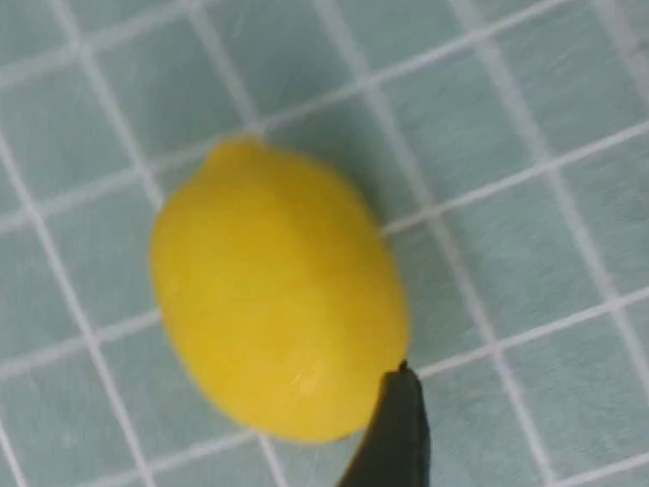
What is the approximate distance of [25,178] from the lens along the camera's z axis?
0.244 metres

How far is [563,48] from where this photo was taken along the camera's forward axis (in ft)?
0.765

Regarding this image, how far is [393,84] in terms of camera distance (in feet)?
0.777

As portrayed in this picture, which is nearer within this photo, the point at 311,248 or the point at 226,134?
the point at 311,248

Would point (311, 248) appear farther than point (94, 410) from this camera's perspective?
No

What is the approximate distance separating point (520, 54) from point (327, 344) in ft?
0.359

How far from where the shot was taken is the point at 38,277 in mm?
244

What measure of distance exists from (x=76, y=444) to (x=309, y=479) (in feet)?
0.241

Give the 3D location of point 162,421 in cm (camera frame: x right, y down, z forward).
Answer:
(-5.0, 5.6, 24.2)

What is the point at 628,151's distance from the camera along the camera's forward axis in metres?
0.233

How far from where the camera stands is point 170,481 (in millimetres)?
243

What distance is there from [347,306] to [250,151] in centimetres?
5.1

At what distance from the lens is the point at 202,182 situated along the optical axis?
0.682ft

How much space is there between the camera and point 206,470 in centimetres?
24.2

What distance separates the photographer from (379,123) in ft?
0.778

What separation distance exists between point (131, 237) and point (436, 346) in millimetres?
101

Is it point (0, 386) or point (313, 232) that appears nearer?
point (313, 232)

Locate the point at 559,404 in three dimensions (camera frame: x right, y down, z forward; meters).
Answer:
(0.072, 0.050, 0.235)

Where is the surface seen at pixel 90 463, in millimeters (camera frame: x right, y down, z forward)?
(-73, 69, 244)

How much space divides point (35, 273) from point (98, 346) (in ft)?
0.098

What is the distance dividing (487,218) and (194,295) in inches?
3.67
